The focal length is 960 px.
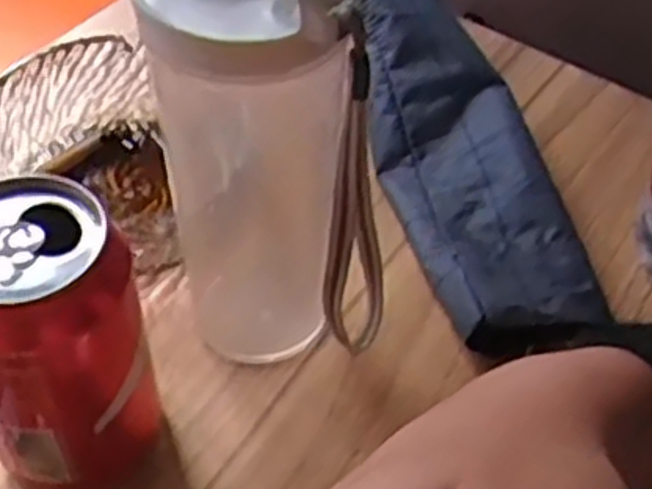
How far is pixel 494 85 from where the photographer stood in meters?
0.494

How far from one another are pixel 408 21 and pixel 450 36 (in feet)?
0.083

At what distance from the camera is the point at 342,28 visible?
11.03 inches

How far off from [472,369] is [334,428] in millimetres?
64

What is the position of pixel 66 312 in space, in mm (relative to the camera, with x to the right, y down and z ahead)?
(-84, 22, 314)

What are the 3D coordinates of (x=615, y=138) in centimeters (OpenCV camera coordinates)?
(15.4, -5.7, 50.5)

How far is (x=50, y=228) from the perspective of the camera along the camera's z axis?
1.020ft

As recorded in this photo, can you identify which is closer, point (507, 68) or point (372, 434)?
point (372, 434)

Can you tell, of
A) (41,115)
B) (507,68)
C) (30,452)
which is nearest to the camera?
(30,452)

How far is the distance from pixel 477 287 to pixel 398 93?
132 mm

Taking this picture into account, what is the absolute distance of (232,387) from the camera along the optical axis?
0.406m

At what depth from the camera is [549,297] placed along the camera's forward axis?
0.418 metres

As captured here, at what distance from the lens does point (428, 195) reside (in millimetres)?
467

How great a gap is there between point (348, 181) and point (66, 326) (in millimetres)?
105

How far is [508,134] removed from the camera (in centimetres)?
47.4

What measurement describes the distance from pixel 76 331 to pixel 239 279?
0.125 meters

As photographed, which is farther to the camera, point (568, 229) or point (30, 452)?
point (568, 229)

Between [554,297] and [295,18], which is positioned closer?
[295,18]

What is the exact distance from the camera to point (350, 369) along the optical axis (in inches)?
16.05

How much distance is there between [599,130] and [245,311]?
21.9cm

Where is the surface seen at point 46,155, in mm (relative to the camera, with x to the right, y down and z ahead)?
(-142, -45, 496)

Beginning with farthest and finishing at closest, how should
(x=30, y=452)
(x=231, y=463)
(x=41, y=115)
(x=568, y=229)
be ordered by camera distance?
(x=41, y=115) > (x=568, y=229) > (x=231, y=463) > (x=30, y=452)

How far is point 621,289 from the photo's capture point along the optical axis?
44.2 centimetres
